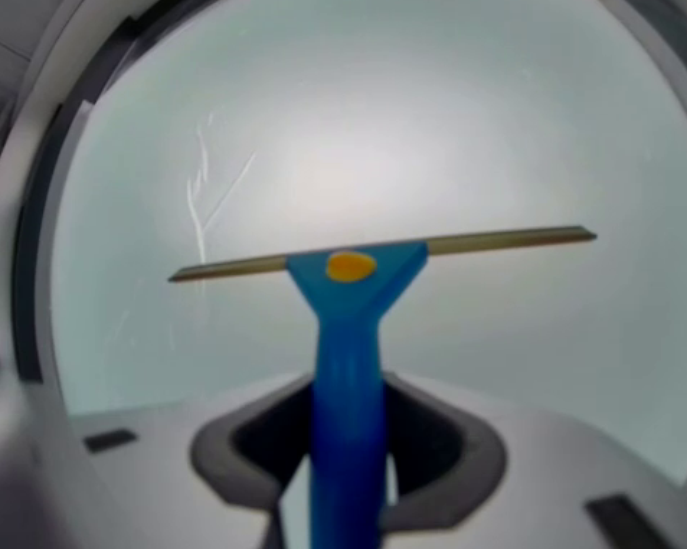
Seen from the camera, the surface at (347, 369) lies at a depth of 8.8 cm.
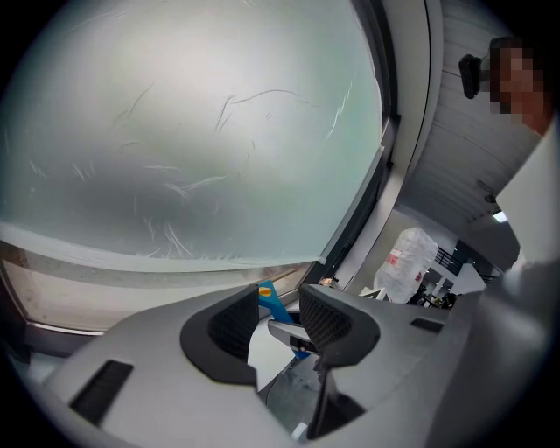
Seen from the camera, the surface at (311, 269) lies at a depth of 113.7 cm.
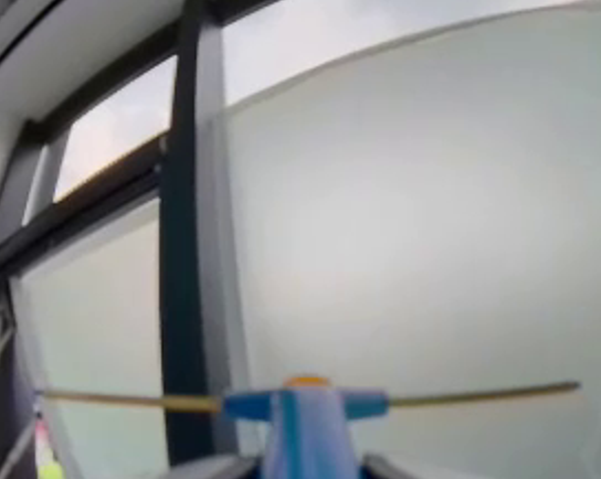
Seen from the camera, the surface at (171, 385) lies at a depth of 42.9 cm.
